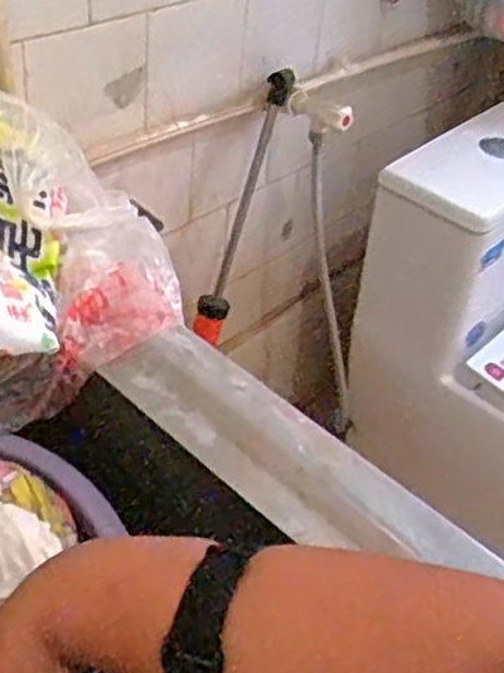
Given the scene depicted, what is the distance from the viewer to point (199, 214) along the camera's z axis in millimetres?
983

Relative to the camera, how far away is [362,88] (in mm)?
1054

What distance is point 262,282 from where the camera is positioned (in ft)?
3.867

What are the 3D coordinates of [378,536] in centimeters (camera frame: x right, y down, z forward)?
(7.4, 11.5, 46.9)

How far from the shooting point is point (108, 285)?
575 millimetres

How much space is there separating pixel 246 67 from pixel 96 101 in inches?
8.20

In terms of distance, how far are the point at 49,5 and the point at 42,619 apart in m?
0.522

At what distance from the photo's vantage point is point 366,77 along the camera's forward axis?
1.036 meters

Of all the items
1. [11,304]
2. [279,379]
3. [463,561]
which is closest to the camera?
[463,561]

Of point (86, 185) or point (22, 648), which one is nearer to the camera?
point (22, 648)

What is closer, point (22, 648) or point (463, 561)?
point (22, 648)

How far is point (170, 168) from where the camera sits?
88.5 centimetres

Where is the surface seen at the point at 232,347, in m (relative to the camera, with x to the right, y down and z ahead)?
(-0.030, 0.013, 1.185)

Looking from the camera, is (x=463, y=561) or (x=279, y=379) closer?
(x=463, y=561)

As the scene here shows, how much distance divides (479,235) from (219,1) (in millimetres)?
409

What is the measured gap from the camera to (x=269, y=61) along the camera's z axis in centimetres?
90.4

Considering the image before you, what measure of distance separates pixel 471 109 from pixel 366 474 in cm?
79.8

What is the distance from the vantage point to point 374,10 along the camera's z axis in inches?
38.67

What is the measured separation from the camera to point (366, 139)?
1167 mm

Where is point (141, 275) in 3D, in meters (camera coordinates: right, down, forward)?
(-0.084, -0.048, 0.588)

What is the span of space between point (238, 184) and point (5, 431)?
1.688 feet

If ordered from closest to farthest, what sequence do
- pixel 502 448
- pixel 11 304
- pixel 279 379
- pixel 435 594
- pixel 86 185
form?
pixel 435 594 < pixel 11 304 < pixel 86 185 < pixel 502 448 < pixel 279 379

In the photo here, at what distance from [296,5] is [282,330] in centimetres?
55.2
